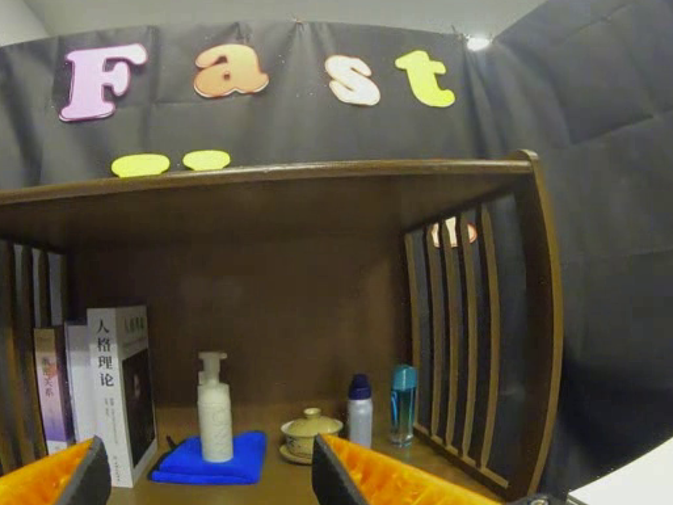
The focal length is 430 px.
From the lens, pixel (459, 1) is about 2191 millimetres away.
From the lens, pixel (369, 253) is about 683 millimetres away.
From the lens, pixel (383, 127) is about 1236 millimetres away.
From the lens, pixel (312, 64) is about 1245 millimetres away.
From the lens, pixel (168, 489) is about 418 millimetres away.
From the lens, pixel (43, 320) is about 447 millimetres away.
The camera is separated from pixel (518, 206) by 385 millimetres.
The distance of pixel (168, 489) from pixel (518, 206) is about 525 millimetres.
